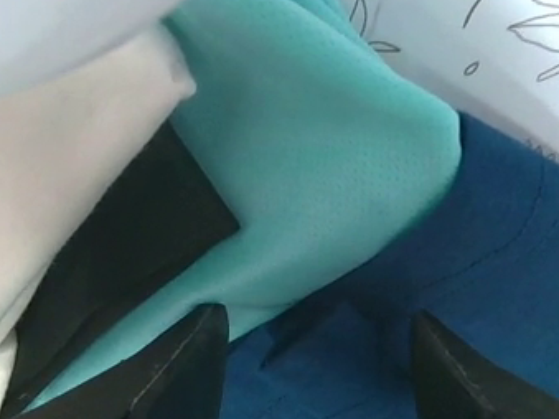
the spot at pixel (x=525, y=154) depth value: 5 in.
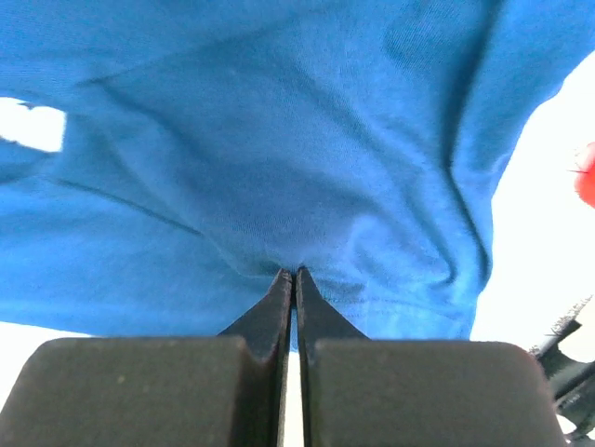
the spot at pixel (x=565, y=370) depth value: 10 in.
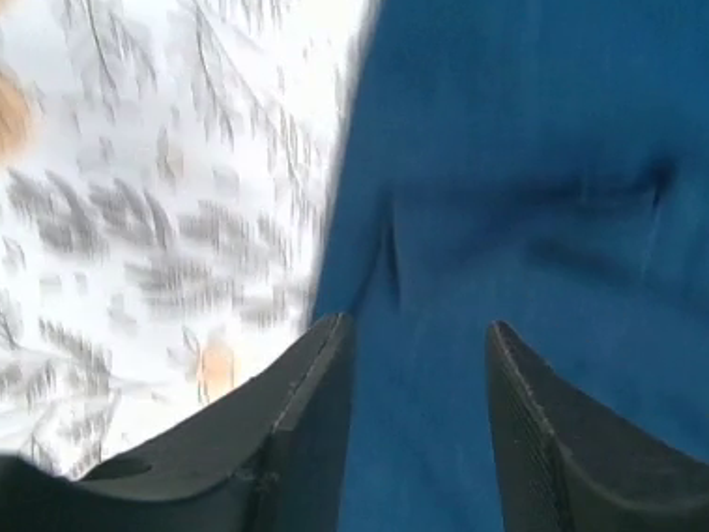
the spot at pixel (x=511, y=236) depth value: 9 in.
